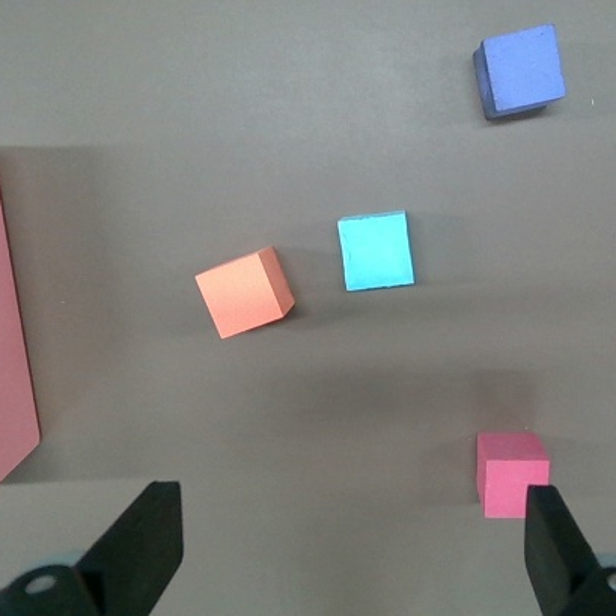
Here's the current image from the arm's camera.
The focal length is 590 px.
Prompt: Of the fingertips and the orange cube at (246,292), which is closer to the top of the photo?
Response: The orange cube at (246,292).

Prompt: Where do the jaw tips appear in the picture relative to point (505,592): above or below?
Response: Above.

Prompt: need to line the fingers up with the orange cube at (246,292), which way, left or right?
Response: Left.

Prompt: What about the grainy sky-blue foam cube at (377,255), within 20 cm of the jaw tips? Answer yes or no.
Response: No.

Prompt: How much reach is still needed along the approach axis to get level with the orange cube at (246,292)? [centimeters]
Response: 33.9 cm.

